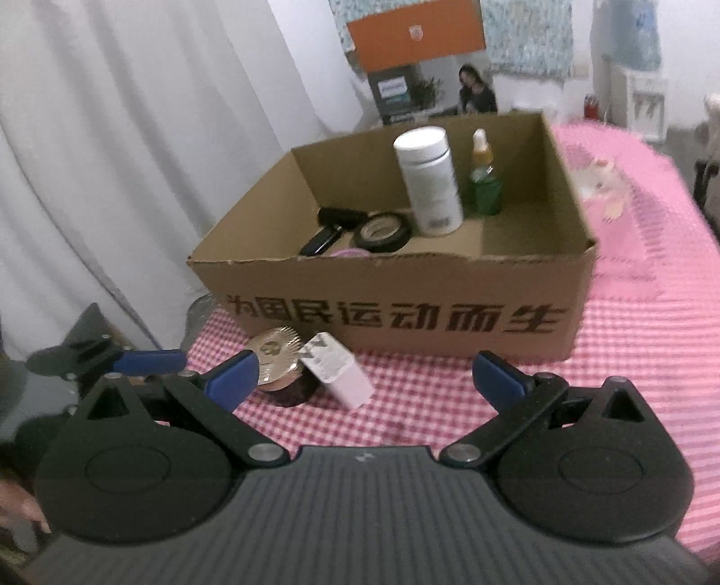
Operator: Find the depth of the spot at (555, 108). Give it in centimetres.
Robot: 140.4 centimetres
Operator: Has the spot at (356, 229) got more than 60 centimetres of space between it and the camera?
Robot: No
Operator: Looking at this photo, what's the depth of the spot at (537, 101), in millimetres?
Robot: 1464 millimetres
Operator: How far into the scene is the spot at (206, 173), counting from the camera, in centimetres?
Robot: 120.7 centimetres
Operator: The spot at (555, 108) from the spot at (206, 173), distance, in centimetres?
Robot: 172.6 centimetres
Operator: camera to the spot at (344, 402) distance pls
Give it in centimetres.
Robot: 24.0 centimetres
